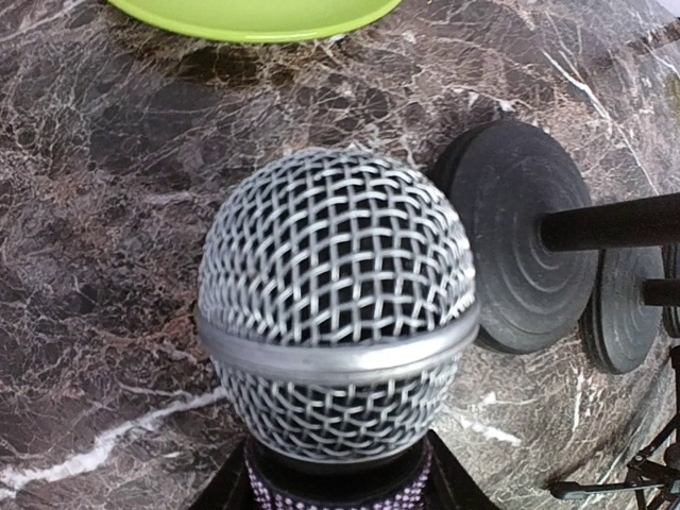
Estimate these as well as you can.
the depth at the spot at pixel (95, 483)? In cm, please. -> 10.0 cm.
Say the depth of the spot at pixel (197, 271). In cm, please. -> 11.7 cm.
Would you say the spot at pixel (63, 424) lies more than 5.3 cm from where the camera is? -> Yes.
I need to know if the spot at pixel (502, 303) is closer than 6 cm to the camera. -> No.
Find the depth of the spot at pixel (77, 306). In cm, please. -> 10.3 cm.
